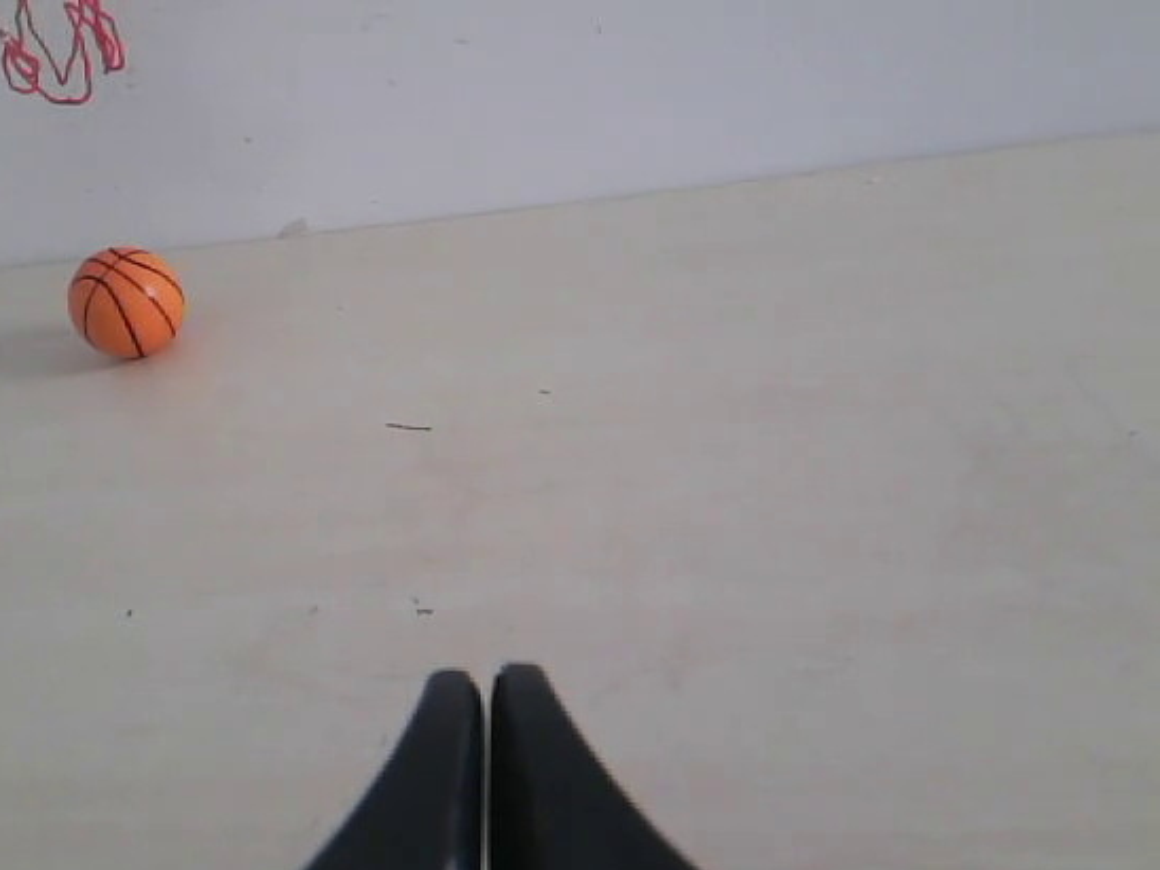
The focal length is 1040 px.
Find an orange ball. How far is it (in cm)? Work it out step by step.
Pixel: (128, 297)
Opposite edges: (86, 260), (168, 343)
Size in pixels = √((168 − 86)² + (343 − 260)²) = 117 px
Real size ≈ 5.9 cm
Depth = focal length × real size ÷ size in pixels = 1040 × 5.9 ÷ 117 = 52.4 cm
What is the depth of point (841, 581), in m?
0.354
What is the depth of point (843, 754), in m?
0.300
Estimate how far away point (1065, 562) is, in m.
0.347
